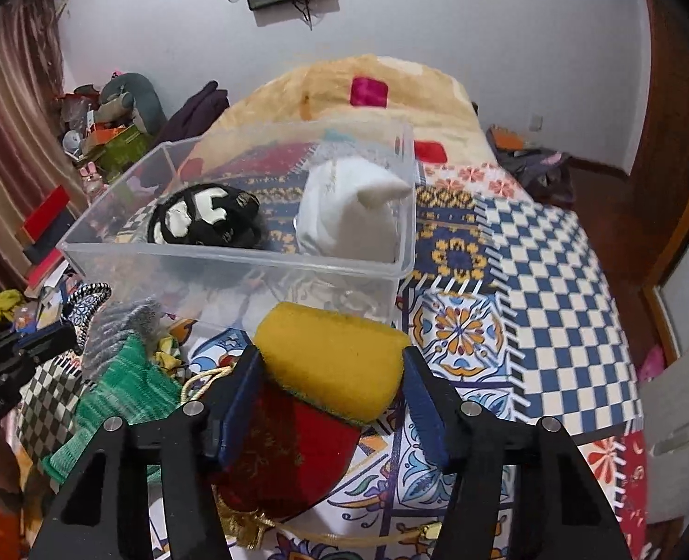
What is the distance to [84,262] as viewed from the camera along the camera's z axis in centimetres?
15.1

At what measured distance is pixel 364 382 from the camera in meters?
0.107

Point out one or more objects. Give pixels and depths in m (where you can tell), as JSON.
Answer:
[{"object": "red pouch", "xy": [291, 453], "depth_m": 0.105}, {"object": "clear plastic bin", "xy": [244, 263]}, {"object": "yellow sponge", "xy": [332, 365], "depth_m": 0.110}]

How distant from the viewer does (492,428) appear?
0.212 ft

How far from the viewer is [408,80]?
0.556m

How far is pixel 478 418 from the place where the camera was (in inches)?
2.73

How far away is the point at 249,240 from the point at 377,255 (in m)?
0.095

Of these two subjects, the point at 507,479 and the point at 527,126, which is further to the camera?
the point at 527,126

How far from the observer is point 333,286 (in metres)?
0.113

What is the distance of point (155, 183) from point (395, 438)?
0.305 metres

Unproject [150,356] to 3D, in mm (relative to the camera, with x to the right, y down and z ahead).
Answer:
(-106, 42, 128)

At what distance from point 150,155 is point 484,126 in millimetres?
1610

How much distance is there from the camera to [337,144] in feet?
0.749

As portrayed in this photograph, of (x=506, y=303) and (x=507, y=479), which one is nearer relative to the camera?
(x=507, y=479)

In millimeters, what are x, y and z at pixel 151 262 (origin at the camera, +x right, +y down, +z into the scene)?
(-102, -9, 127)

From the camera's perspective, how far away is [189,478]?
0.046 meters

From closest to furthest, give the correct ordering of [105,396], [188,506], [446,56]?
[188,506] < [105,396] < [446,56]

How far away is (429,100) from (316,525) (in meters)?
0.734
